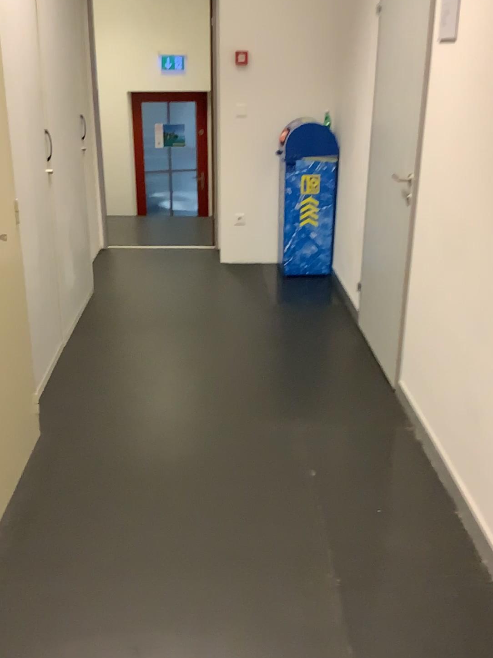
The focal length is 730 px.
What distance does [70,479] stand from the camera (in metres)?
2.76

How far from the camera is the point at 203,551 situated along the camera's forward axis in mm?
2368

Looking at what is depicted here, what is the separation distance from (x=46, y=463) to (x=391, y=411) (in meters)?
1.51

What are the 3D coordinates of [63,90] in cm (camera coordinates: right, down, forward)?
(-103, -134, 413)

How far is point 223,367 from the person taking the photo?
12.4 ft

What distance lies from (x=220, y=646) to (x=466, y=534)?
37.4 inches

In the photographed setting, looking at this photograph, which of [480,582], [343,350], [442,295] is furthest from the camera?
[343,350]

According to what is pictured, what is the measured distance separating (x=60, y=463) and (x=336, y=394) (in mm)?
1328

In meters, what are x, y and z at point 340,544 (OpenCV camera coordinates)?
(0.31, 0.71, 2.41)

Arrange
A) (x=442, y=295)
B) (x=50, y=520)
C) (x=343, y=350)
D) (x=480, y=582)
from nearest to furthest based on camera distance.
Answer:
(x=480, y=582), (x=50, y=520), (x=442, y=295), (x=343, y=350)

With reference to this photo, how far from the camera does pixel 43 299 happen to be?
3.24m

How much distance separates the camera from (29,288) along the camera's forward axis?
2885mm

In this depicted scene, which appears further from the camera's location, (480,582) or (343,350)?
(343,350)

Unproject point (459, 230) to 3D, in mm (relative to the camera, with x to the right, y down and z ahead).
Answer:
(769, -354, 2629)

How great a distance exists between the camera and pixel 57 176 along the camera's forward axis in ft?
12.6

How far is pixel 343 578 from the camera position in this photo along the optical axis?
88.7 inches

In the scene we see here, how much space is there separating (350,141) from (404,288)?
5.88 ft

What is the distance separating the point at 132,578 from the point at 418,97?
222cm

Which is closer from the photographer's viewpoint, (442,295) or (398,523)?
(398,523)

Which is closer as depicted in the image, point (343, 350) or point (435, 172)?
point (435, 172)

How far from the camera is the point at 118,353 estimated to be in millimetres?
3929

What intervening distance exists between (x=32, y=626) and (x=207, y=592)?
50 centimetres

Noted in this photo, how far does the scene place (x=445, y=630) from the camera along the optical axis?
2.05 m
